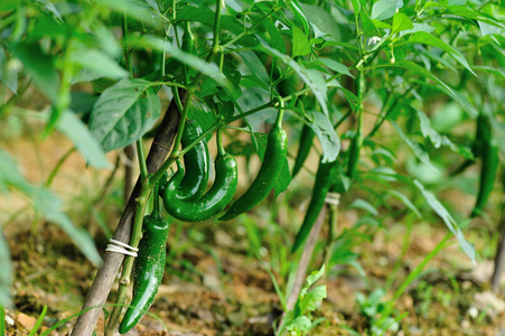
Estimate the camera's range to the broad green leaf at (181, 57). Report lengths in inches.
Roughly 22.7 inches.
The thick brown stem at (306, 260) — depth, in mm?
Roughly 923 millimetres.
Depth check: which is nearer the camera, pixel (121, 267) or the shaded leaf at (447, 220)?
Pixel (121, 267).
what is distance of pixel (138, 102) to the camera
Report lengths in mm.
Roughly 607 millimetres.
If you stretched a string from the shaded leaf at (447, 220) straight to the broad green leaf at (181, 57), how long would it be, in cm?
Roughly 38.9 centimetres.
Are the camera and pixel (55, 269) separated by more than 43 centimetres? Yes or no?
Yes.
